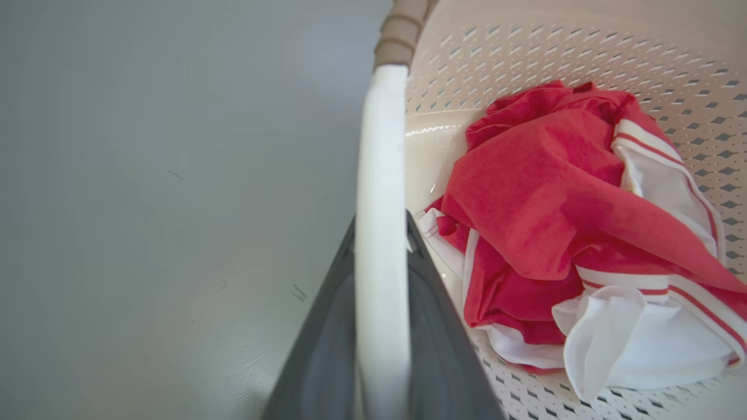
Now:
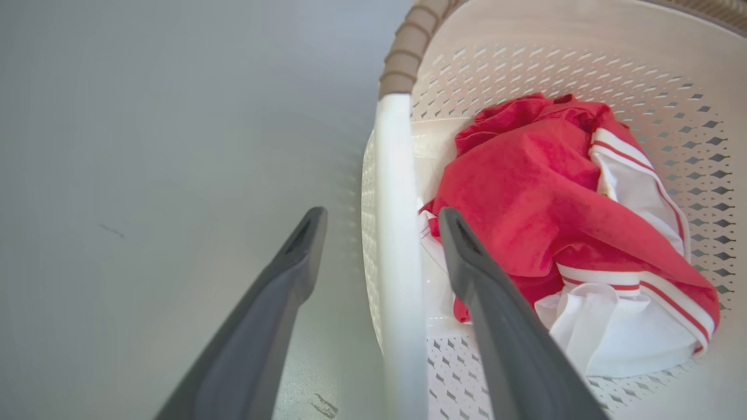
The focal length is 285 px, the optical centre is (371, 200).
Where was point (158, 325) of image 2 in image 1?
[203, 223]
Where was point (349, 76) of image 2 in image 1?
[330, 81]
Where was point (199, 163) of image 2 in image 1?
[236, 127]
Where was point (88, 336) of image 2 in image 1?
[160, 226]
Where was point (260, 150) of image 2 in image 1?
[272, 123]
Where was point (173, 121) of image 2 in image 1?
[222, 102]
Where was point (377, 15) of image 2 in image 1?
[349, 45]
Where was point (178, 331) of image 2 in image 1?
[215, 228]
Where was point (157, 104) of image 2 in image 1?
[213, 92]
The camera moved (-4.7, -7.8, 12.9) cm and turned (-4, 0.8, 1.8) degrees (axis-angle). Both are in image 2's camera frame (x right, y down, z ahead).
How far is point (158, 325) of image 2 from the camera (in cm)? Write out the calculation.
Same point in image 1: (203, 223)
Lens distortion: too large to triangulate
Depth by eye ≈ 19.4 cm
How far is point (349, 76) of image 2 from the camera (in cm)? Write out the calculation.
Same point in image 1: (330, 81)
Lens distortion: small
Corrected for the turn = (330, 81) rotated by (4, -0.8, -1.8) degrees = (320, 58)
Parallax in x = 320 - 349 = -29 px
Pixels from centre = 320 - 371 = -51 px
Depth = (focal length · move right - pixels from centre · move ahead) / parallax = (285 · (-4.7) - (-51) · 12.9) / (-29) = (-1339.5 - (-657.9)) / (-29) = -681.6 / (-29) = 23.5 cm
